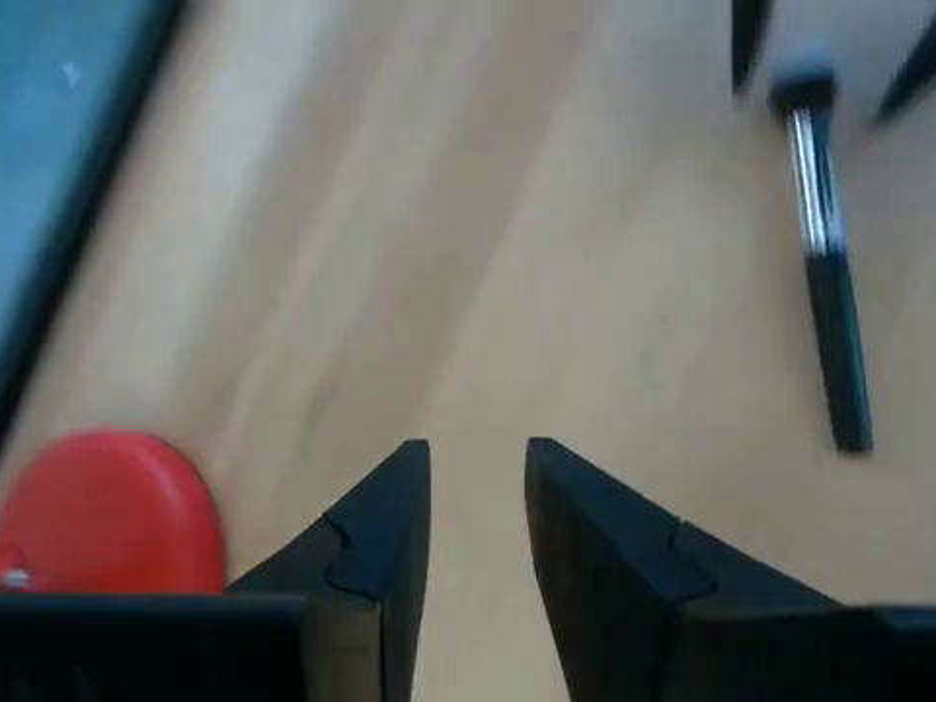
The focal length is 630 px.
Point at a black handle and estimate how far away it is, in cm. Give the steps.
Pixel: (829, 264)
Edge pixels: (825, 255), (855, 452)
Span in the image = √((855 − 825)² + (452 − 255)²) = 199 px
Real span ≈ 6.6 cm
Distance = focal length × real span ÷ span in the image = 630 × 6.6 ÷ 199 = 20.9 cm
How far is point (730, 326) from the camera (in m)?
0.225
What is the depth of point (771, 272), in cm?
22.3
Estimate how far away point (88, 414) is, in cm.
35.3
